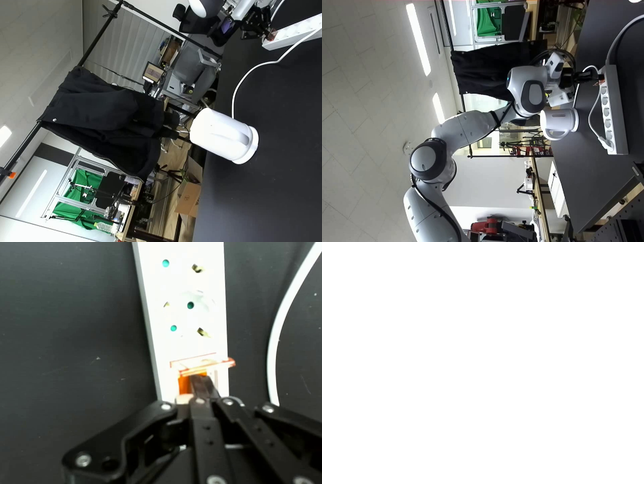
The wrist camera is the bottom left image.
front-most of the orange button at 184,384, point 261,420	point 261,420
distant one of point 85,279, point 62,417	point 62,417
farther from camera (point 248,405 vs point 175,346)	point 248,405
